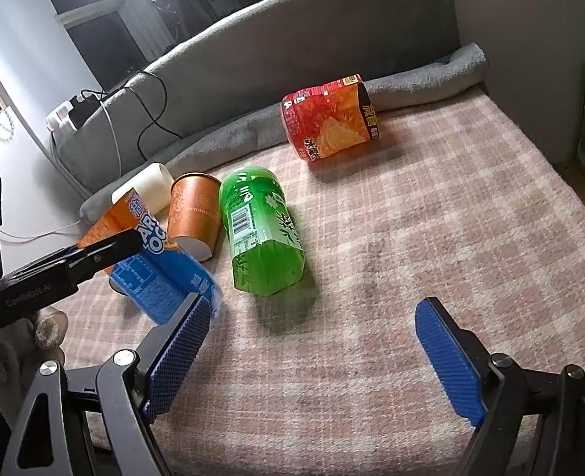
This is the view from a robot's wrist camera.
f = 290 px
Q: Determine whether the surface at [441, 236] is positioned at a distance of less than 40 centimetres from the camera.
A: Yep
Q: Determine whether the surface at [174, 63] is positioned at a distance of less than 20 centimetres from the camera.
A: Nope
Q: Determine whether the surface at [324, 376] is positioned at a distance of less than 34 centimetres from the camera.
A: Yep
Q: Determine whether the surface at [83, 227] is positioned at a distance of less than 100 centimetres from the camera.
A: Yep
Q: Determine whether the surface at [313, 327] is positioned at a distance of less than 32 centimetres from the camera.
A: Yep
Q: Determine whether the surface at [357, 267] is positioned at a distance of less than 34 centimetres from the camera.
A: Yep
